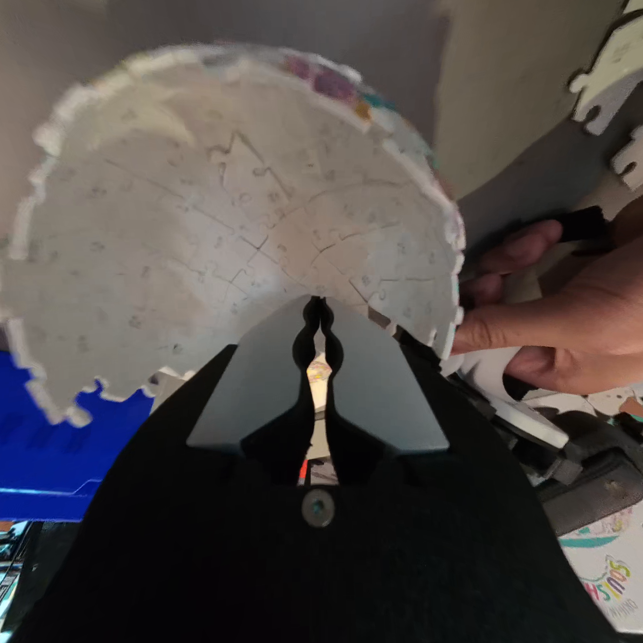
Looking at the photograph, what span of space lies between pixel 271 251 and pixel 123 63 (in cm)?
8.7

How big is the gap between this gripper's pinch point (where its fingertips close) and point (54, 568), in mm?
2226

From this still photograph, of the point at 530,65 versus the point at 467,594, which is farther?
the point at 530,65

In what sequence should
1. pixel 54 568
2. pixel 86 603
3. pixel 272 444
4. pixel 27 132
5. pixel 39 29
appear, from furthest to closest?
1. pixel 54 568
2. pixel 27 132
3. pixel 39 29
4. pixel 272 444
5. pixel 86 603

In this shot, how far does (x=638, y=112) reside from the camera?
0.12 m

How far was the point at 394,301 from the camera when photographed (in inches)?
4.26

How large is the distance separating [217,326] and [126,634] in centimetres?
11.0

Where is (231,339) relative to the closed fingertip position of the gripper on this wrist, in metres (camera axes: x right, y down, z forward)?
(-0.047, 0.020, 0.000)

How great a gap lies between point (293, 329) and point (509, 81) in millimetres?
132

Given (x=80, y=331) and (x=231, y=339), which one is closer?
(x=80, y=331)

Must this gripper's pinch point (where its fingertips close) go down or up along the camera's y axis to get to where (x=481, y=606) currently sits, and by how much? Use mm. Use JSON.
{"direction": "down", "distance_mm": 52}

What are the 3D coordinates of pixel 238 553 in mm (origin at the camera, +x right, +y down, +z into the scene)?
(-13, 37, 44)

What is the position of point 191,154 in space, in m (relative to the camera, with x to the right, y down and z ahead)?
(-0.037, -0.047, 0.076)

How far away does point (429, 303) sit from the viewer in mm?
90

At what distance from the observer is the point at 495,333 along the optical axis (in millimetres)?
119

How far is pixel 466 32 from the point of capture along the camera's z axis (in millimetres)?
99

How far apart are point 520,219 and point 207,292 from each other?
17.5 centimetres

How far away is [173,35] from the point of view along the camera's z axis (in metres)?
0.10

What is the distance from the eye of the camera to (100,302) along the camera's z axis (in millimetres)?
84

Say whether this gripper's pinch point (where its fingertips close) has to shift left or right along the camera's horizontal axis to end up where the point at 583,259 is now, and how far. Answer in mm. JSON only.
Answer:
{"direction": "right", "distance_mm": 121}

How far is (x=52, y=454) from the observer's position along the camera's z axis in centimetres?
20.8

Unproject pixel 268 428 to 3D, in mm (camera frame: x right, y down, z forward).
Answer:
(-13, 26, 67)

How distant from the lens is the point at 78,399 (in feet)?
0.78

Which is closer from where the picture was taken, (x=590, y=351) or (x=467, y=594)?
(x=467, y=594)

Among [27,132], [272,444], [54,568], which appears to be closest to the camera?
[272,444]

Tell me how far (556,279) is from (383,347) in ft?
0.32

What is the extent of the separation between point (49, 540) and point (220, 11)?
223.5 cm
